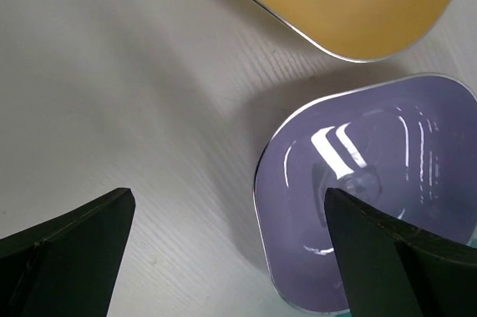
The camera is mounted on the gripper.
**Question:** A person stands in front of the camera, facing it. Which of their hands, right or left, is nearer to the lavender plate at (400,143)?
**Answer:** Left.

**Question:** Relative to the beige plate at (361,6), is the camera's pointing error a leftward one?
**Answer:** Yes.

